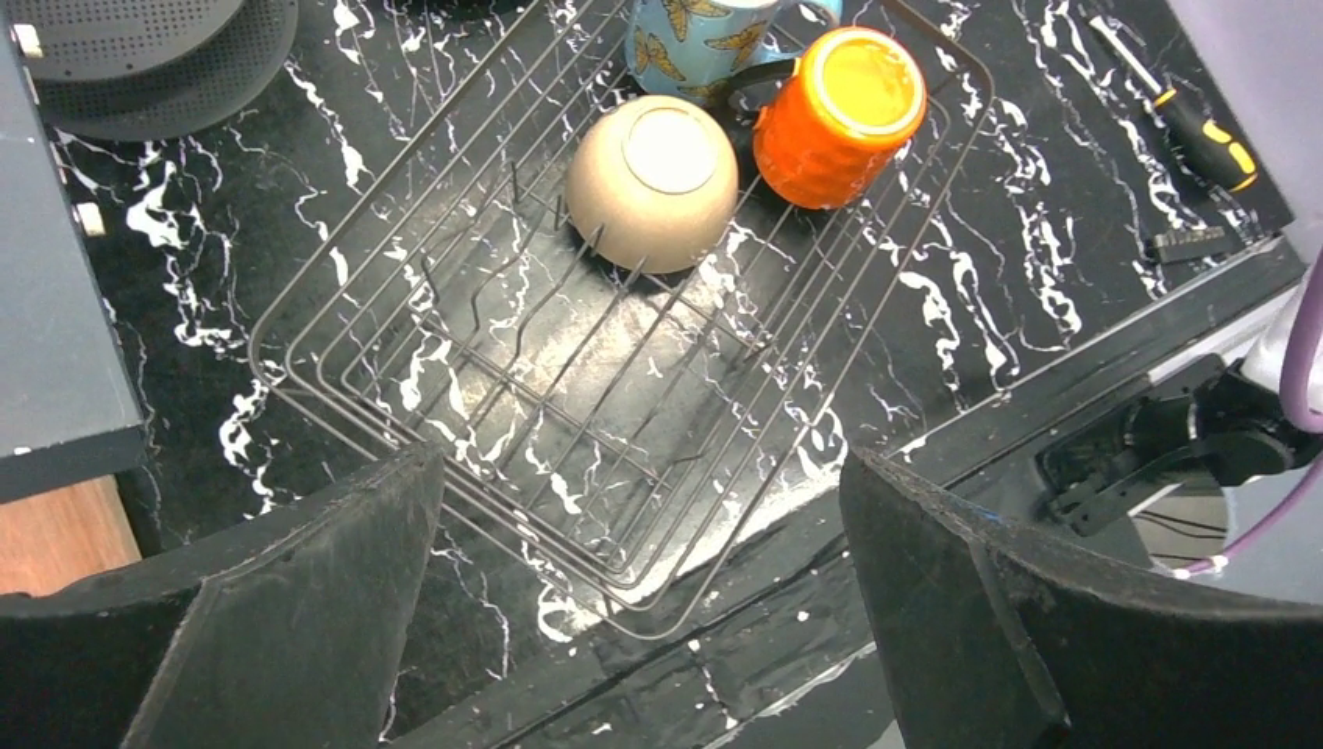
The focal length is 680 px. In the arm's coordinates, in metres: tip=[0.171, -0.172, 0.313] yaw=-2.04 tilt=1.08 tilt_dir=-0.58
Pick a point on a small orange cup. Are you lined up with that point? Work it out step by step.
Small orange cup: at (843, 117)
Going straight down, the gripper lands at: (551, 497)
Gap right in the image ≈ 0.155 m
Gap up in the image ≈ 0.218 m
Image right, in the arm's axes = (cos(yaw), sin(yaw)) = (cos(-2.04), sin(-2.04)) = (-0.452, -0.892)
Image up, in the arm's axes = (-sin(yaw), cos(yaw)) = (0.892, -0.452)
Move = gap right × image right + gap up × image up = 0.155 × (-0.452, -0.892) + 0.218 × (0.892, -0.452) = (0.124, -0.237) m
Target = tip + move = (0.171, -0.172) + (0.124, -0.237) = (0.295, -0.409) m
Length of the move = √(0.124² + (-0.237)²) = 0.267 m
Lined up (within 0.02 m)? 0.267 ≥ 0.02, so no
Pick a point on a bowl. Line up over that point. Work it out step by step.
Bowl: at (654, 172)
Going straight down, the gripper lands at: (551, 497)
Gap right in the image ≈ 0.048 m
Gap up in the image ≈ 0.185 m
Image right, in the arm's axes = (cos(yaw), sin(yaw)) = (cos(-2.04), sin(-2.04)) = (-0.452, -0.892)
Image up, in the arm's axes = (-sin(yaw), cos(yaw)) = (0.892, -0.452)
Move = gap right × image right + gap up × image up = 0.048 × (-0.452, -0.892) + 0.185 × (0.892, -0.452) = (0.143, -0.126) m
Target = tip + move = (0.171, -0.172) + (0.143, -0.126) = (0.314, -0.298) m
Length of the move = √(0.143² + (-0.126)²) = 0.191 m
Lined up to begin with (within 0.02 m)? 0.191 ≥ 0.02, so no
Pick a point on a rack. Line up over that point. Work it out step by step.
Rack: at (621, 390)
Going straight down, the gripper lands at: (551, 497)
Gap right in the image ≈ 0.045 m
Gap up in the image ≈ 0.071 m
Image right, in the arm's axes = (cos(yaw), sin(yaw)) = (cos(-2.04), sin(-2.04)) = (-0.452, -0.892)
Image up, in the arm's axes = (-sin(yaw), cos(yaw)) = (0.892, -0.452)
Move = gap right × image right + gap up × image up = 0.045 × (-0.452, -0.892) + 0.071 × (0.892, -0.452) = (0.043, -0.072) m
Target = tip + move = (0.171, -0.172) + (0.043, -0.072) = (0.214, -0.244) m
Length of the move = √(0.043² + (-0.072)²) = 0.084 m
Lined up to begin with (within 0.02 m)? 0.084 ≥ 0.02, so no
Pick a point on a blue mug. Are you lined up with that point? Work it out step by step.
Blue mug: at (696, 42)
Going straight down, the gripper lands at: (551, 497)
Gap right in the image ≈ 0.070 m
Gap up in the image ≈ 0.264 m
Image right, in the arm's axes = (cos(yaw), sin(yaw)) = (cos(-2.04), sin(-2.04)) = (-0.452, -0.892)
Image up, in the arm's axes = (-sin(yaw), cos(yaw)) = (0.892, -0.452)
Move = gap right × image right + gap up × image up = 0.070 × (-0.452, -0.892) + 0.264 × (0.892, -0.452) = (0.204, -0.182) m
Target = tip + move = (0.171, -0.172) + (0.204, -0.182) = (0.375, -0.354) m
Length of the move = √(0.204² + (-0.182)²) = 0.273 m
Lined up (within 0.02 m)? 0.273 ≥ 0.02, so no
